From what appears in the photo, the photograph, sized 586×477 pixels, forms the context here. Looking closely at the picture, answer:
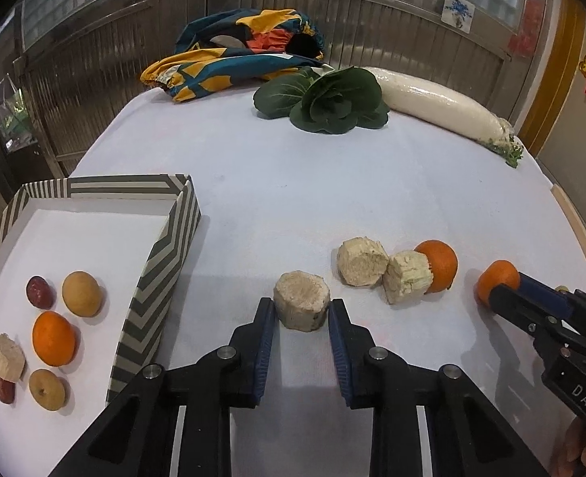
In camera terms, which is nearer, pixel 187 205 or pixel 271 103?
pixel 187 205

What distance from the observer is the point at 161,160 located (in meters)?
0.209

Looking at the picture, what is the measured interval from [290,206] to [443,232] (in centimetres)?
12.3

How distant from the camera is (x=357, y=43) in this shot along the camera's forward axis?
400 millimetres

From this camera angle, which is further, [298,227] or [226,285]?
[298,227]

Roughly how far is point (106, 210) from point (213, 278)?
0.375ft

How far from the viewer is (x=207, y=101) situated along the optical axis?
0.302 metres

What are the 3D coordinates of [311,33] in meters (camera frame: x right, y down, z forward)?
(0.030, -0.377, 0.341)

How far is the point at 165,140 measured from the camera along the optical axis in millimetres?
233

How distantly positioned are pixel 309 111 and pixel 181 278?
0.219m

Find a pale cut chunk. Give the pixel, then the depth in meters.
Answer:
(301, 305), 0.110 meters

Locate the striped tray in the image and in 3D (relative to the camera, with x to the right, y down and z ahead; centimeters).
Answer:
(157, 262), at (-6.4, 1.1, 10.4)

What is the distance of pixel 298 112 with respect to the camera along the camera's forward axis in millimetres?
260

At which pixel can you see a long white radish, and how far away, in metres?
(436, 101), 0.287 metres

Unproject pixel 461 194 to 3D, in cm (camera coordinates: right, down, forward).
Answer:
(17.2, -4.7, 21.0)

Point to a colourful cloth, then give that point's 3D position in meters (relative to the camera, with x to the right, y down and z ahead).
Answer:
[238, 49], at (-0.086, -0.295, 0.298)

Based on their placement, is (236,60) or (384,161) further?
(236,60)

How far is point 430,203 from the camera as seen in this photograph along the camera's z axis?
0.194m

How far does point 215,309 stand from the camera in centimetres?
12.5

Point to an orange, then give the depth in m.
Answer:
(438, 264), 0.119 m

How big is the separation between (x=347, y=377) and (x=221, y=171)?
0.181 metres

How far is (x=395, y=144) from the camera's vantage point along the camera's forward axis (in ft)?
0.827
